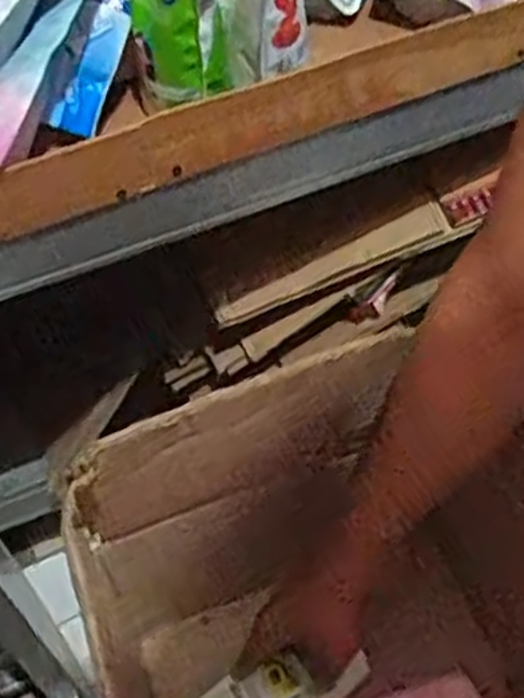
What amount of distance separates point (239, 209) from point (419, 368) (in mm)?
279

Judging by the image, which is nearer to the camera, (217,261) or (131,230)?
(131,230)

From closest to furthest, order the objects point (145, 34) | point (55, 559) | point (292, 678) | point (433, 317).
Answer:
point (433, 317)
point (145, 34)
point (292, 678)
point (55, 559)

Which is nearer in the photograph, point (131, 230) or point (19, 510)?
point (131, 230)

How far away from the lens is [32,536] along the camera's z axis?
1256mm

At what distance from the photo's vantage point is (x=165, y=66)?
60.5cm

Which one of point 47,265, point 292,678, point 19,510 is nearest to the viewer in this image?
point 47,265

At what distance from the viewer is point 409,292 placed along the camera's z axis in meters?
0.939

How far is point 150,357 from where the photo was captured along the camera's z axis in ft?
3.254

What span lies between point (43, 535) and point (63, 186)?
0.778m

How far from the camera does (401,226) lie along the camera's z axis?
0.871 metres

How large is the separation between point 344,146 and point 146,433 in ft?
1.017

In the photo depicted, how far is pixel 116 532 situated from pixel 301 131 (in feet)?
1.076

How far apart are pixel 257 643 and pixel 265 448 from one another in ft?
0.678

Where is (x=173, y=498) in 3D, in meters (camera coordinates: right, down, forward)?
(-0.062, 0.103, 0.617)

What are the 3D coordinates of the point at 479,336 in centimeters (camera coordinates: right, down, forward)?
(11.1, -0.7, 45.0)

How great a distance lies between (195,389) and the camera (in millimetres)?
1028

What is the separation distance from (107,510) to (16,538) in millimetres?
710

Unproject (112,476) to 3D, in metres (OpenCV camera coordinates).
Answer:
(-0.094, 0.080, 0.556)

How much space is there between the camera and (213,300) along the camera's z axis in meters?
0.960

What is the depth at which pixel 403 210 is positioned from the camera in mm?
880

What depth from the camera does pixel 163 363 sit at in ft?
3.301
